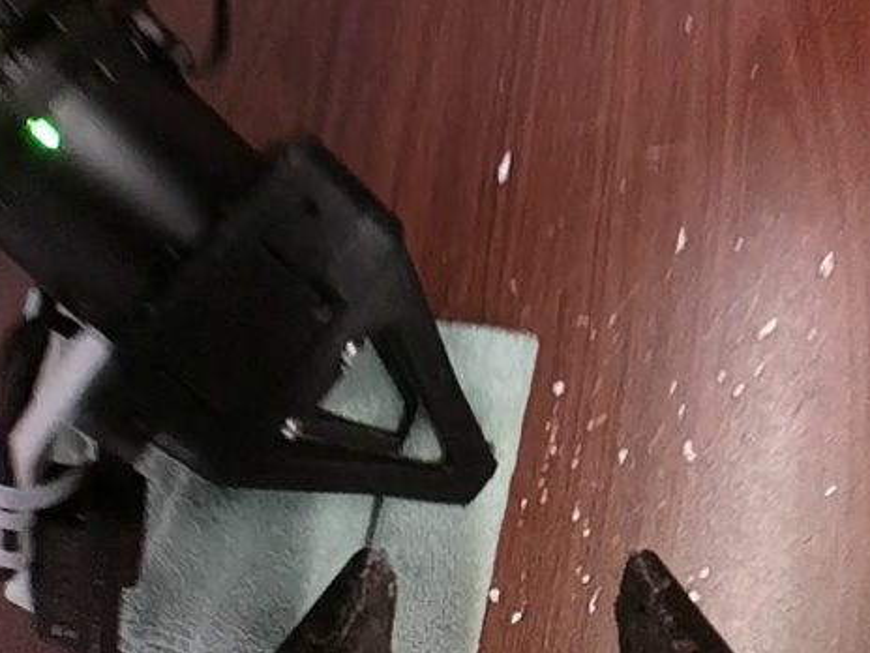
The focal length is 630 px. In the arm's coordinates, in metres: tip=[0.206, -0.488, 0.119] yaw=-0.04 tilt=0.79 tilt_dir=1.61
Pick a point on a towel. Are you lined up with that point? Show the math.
Towel: pixel (237, 560)
Going straight down, the gripper lands at: (527, 536)
Gap right in the image ≈ -0.095 m
Gap up in the image ≈ -0.015 m
Image right, in the arm's axes = (cos(yaw), sin(yaw)) = (cos(-0.04), sin(-0.04)) = (0.999, -0.040)
Image up, in the arm's axes = (-sin(yaw), cos(yaw)) = (0.040, 0.999)
Move = gap right × image right + gap up × image up = -0.095 × (0.999, -0.040) + (-0.015) × (0.040, 0.999) = (-0.096, -0.011) m
Goal = tip + move = (0.206, -0.488) + (-0.096, -0.011) = (0.110, -0.499) m
Length of the move = √((-0.096)² + (-0.011)²) = 0.097 m
Lined up (within 0.02 m)? 0.097 ≥ 0.02, so no
